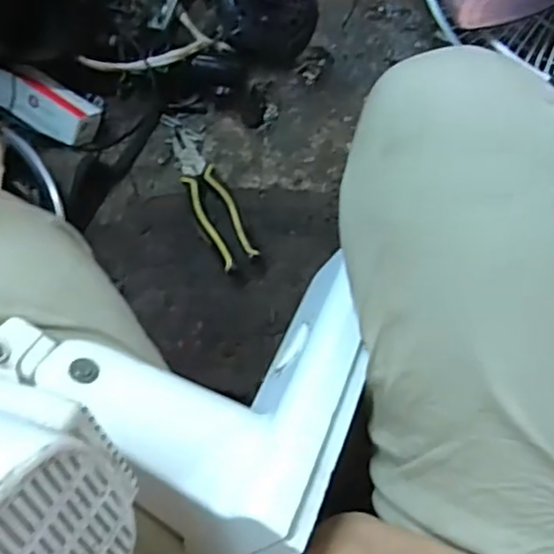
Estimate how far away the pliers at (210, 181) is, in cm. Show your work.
Opposite edges: (167, 125), (238, 267)
True span across the line of sight ≈ 18.1 cm
Apparent span = √((238 - 167)² + (267 - 125)²) = 159 px
Focal length ≈ 630 px
Depth = focal length · true span / apparent span = 630 · 18.1 / 159 = 71.7 cm
